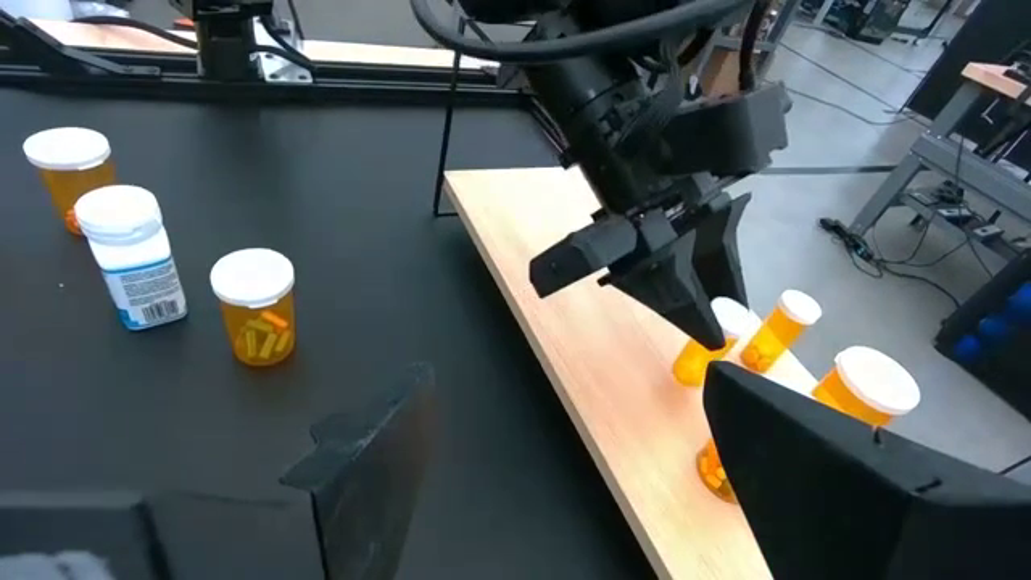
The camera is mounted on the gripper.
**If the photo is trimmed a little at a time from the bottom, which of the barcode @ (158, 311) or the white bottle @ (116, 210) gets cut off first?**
The barcode.

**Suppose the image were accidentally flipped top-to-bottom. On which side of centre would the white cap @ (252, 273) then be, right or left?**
Left.

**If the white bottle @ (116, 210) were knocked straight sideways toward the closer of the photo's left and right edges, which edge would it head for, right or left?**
Left.

